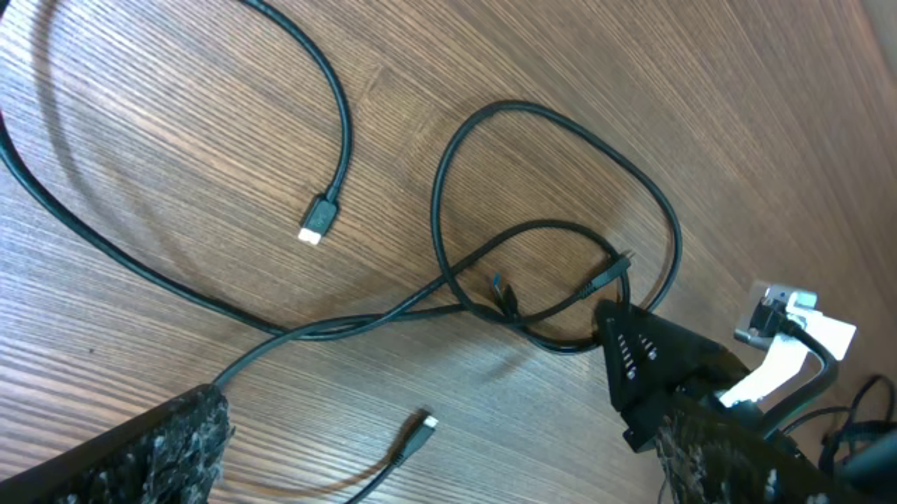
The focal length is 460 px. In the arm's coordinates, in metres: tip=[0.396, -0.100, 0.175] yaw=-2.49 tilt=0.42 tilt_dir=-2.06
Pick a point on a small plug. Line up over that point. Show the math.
Small plug: at (323, 212)
Spot straight below the gripper: (326, 225)
Error right in the picture: about 0.000 m
Error up in the picture: about 0.008 m
Picture right, in the arm's axes = (cos(yaw), sin(yaw)) = (cos(-2.49), sin(-2.49)) = (-0.795, -0.606)
Picture up, in the arm's axes = (-sin(yaw), cos(yaw)) = (0.606, -0.795)
Move = error right * picture right + error up * picture up = 0.000 * (-0.795, -0.606) + 0.008 * (0.606, -0.795) = (0.005, -0.006) m
Goal = tip + move = (0.396, -0.100) + (0.005, -0.006) = (0.401, -0.106) m
Distance to move = sqrt(0.005^2 + (-0.006)^2) = 0.008 m
Lined up already (within 0.02 m)? 0.008 < 0.02, so yes
